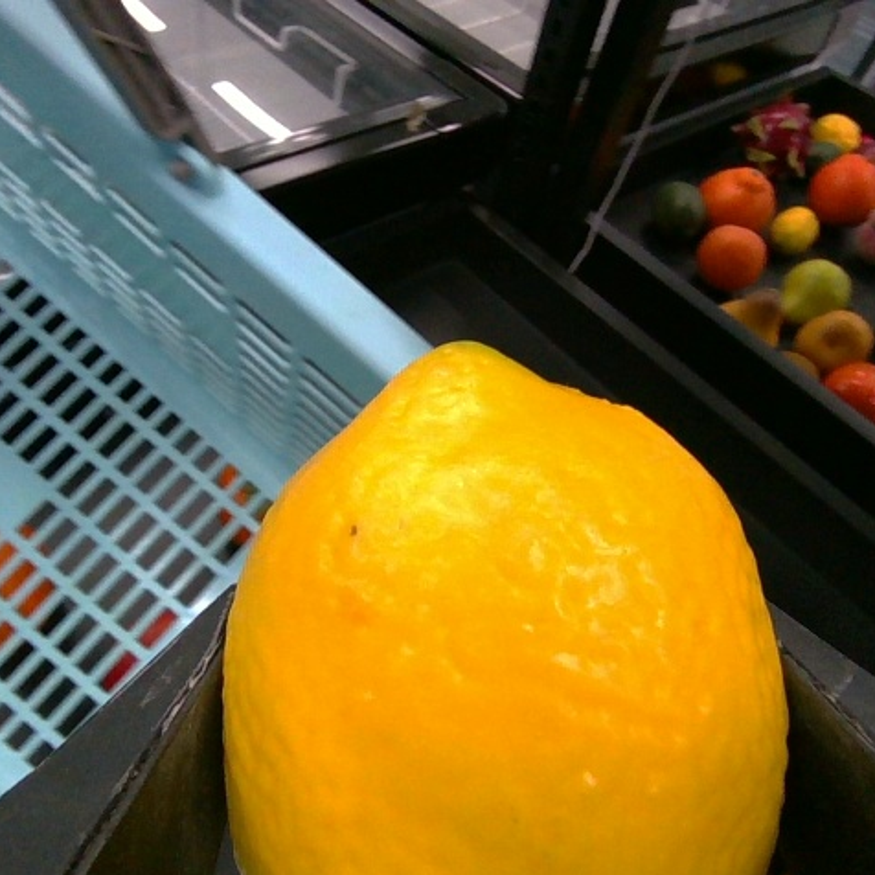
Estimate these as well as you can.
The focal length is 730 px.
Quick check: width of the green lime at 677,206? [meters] About 0.063 meters.
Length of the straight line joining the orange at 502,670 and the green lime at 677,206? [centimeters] About 97.3 centimeters.
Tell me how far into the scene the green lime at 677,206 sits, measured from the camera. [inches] About 36.3 inches.
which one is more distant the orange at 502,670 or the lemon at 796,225 The lemon.
